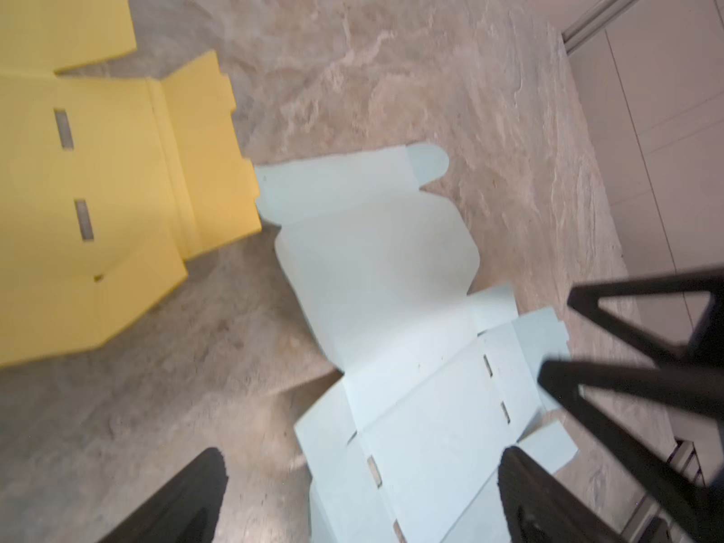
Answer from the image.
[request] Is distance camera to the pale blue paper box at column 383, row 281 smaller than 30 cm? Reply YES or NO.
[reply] YES.
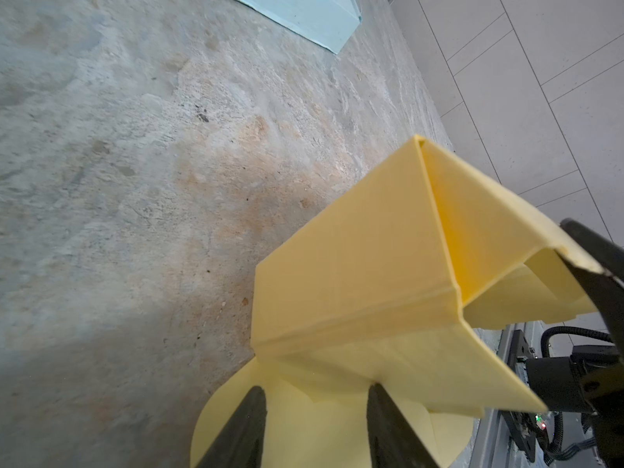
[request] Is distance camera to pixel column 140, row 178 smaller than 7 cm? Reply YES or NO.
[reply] NO.
